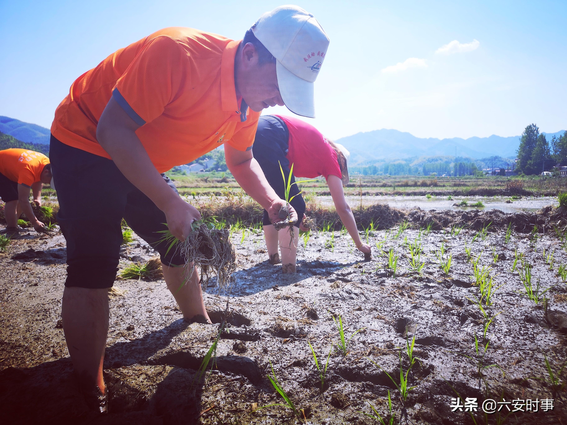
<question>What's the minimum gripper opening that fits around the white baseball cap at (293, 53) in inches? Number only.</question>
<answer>5.7</answer>
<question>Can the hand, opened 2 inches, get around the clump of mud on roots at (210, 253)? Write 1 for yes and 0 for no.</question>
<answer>0</answer>
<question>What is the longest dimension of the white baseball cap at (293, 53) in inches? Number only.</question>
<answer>11.8</answer>
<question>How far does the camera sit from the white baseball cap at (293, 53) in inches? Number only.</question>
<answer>35.1</answer>
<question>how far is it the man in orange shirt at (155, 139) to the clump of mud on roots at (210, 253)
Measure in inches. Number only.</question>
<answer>13.3</answer>
